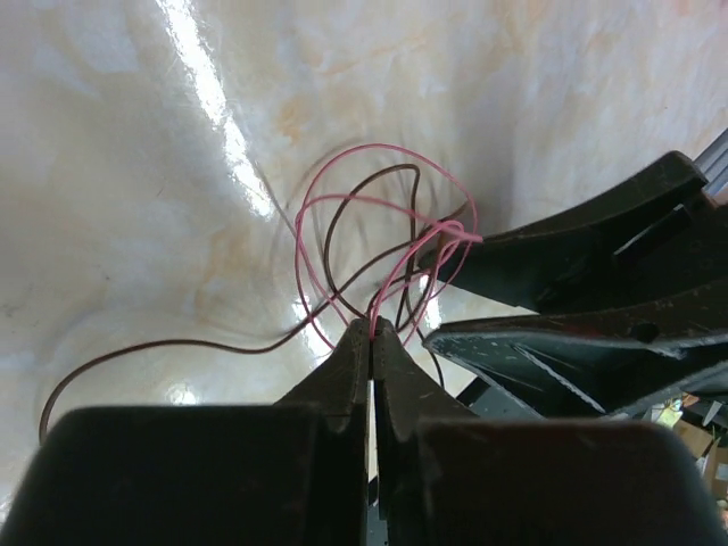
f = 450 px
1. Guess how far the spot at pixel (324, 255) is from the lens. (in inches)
Approximately 6.9 inches
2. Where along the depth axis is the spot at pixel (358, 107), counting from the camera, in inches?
Approximately 6.4 inches
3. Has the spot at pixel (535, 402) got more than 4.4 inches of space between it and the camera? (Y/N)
Y
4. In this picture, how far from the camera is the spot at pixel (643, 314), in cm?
Approximately 15.8 centimetres
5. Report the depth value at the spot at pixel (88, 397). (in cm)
Approximately 13.5 centimetres
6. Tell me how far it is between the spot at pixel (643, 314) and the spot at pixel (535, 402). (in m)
Approximately 0.058 metres
